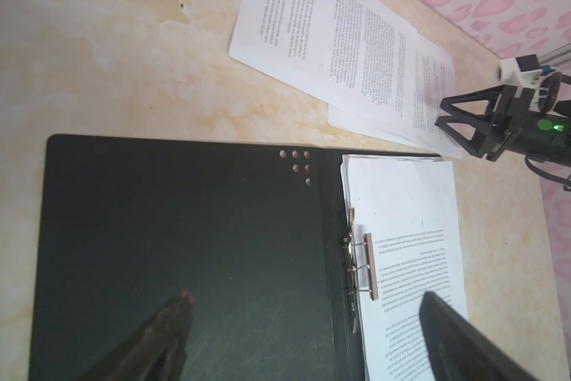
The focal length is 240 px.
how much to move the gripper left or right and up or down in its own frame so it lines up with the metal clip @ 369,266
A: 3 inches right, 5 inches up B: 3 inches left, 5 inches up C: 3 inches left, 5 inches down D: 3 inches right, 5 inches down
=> D: 3 inches right, 5 inches down
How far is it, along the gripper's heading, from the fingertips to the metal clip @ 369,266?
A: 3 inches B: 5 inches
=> B: 5 inches
